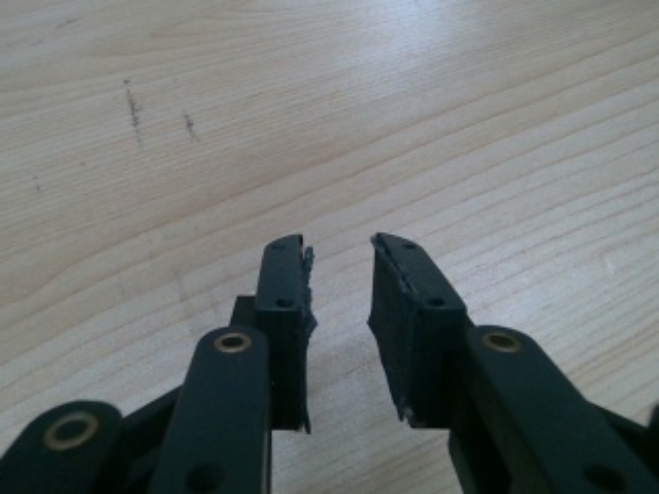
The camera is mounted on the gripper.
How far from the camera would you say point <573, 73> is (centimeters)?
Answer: 19.3 centimeters.
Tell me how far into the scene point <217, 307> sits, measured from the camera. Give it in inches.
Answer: 5.6 inches.
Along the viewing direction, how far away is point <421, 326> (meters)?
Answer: 0.076 meters.
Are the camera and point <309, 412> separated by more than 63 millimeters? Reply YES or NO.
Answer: YES.
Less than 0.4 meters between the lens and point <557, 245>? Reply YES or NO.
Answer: YES.
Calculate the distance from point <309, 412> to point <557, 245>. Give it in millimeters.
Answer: 98 millimeters.
